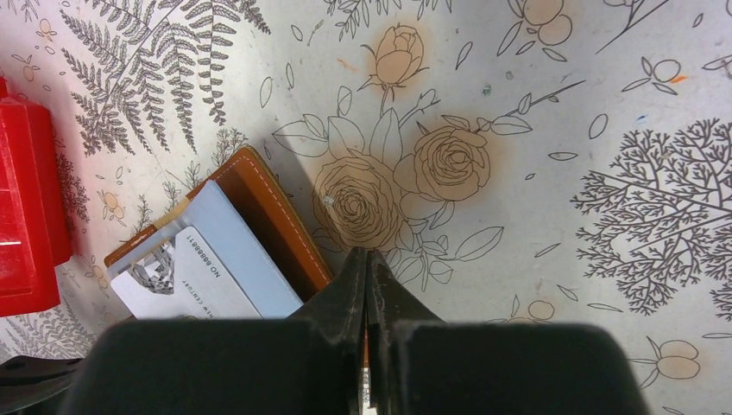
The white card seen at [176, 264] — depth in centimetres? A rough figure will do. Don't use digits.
Eighteen centimetres.
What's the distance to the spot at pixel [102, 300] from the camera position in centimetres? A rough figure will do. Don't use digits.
Twenty-five centimetres.
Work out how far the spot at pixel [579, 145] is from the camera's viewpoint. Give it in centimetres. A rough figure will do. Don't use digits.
Eleven centimetres.
